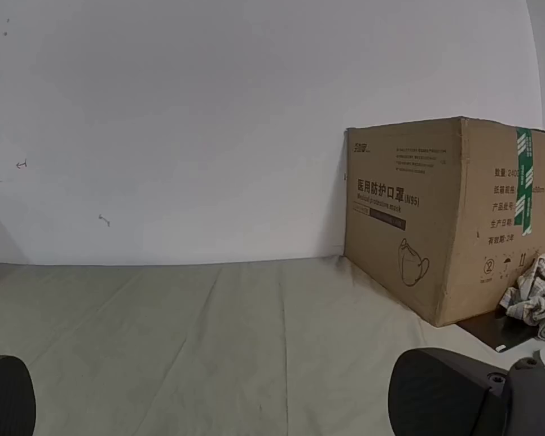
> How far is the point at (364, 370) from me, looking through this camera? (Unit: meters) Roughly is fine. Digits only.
0.57
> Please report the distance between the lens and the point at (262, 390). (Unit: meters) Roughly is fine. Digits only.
0.52
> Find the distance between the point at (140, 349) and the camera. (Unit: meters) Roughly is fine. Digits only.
0.60
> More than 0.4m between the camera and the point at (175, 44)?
Yep.
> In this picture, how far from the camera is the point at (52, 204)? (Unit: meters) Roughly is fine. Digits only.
1.00
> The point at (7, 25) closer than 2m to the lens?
Yep.
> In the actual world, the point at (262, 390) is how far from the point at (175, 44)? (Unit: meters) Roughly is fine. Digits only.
1.08
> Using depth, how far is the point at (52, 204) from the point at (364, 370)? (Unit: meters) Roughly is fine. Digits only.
1.14
